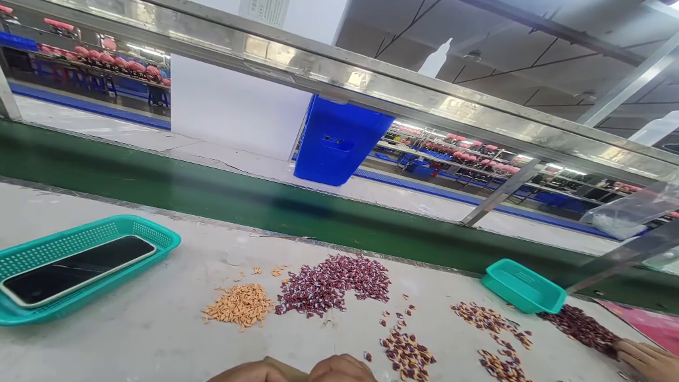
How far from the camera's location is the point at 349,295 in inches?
16.45

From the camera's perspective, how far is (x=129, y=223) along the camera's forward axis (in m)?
0.343

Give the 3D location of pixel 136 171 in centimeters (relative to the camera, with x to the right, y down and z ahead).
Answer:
(-69.4, -9.2, 62.1)

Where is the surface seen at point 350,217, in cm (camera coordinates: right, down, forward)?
(3.7, 13.2, 78.7)

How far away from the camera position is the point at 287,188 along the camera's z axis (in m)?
0.835

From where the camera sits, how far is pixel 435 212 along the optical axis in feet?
3.859

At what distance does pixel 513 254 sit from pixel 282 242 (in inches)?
40.55

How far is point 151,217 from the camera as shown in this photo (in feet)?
1.383

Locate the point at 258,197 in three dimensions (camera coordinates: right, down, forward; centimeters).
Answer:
(-27.5, 3.1, 67.6)

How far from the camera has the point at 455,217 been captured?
1215 millimetres

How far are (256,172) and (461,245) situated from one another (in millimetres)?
930

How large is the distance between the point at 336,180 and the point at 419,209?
1.533 ft

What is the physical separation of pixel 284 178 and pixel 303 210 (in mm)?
313

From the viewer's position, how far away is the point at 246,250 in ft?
1.389

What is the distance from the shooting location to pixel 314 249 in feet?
1.699

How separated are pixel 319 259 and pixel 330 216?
0.260 meters

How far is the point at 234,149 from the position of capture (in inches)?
44.78

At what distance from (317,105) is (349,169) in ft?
1.280
